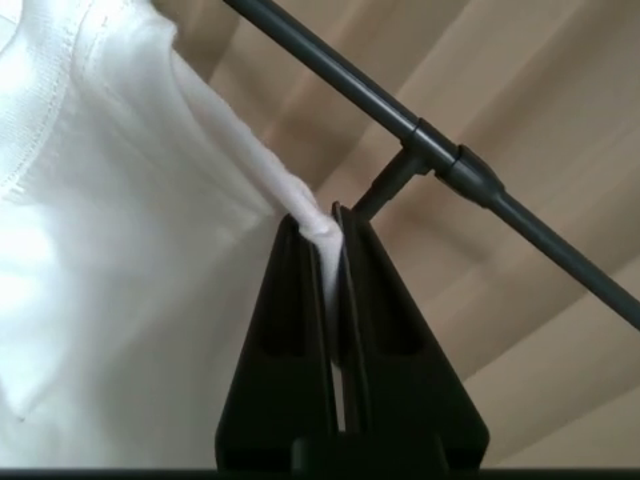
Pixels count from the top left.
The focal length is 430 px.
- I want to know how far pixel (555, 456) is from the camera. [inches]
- Approximately 30.2 in.
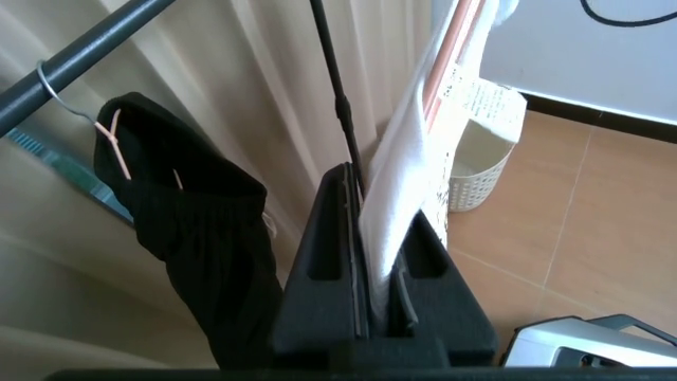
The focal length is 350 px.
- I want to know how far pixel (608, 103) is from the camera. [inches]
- Approximately 51.8 in.
